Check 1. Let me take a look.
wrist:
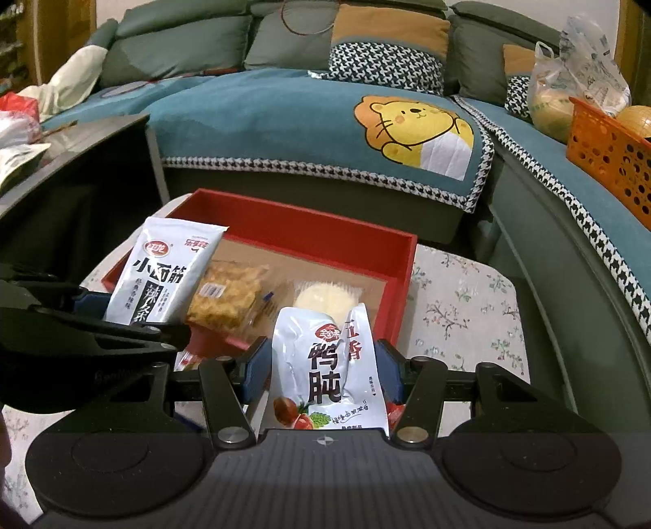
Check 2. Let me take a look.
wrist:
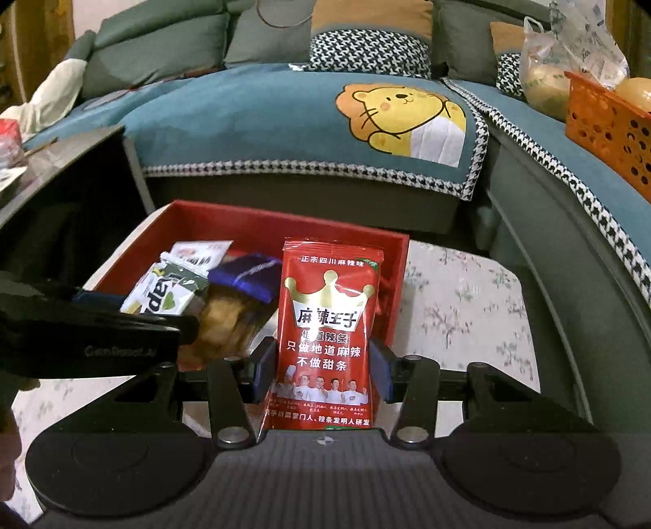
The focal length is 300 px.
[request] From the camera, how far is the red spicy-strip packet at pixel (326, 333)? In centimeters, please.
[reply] 14.2 centimetres
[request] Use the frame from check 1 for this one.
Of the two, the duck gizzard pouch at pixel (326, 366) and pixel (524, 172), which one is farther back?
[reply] pixel (524, 172)
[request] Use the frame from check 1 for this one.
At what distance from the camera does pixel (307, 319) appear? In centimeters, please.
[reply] 15.4 centimetres
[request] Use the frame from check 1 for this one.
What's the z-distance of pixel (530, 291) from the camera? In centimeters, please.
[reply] 38.1 centimetres
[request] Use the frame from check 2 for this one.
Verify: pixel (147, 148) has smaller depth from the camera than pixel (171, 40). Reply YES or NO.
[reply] YES
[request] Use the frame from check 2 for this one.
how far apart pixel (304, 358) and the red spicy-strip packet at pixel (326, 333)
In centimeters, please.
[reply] 1.6 centimetres
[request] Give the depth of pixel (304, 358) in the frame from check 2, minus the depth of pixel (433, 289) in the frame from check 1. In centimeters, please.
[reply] -21.4 centimetres
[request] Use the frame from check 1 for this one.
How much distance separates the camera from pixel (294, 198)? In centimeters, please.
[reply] 61.4 centimetres
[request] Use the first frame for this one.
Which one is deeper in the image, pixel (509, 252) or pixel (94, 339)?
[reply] pixel (509, 252)
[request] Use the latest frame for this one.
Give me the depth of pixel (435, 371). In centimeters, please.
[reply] 8.4 centimetres
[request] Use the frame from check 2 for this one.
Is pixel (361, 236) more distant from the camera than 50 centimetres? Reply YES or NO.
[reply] NO
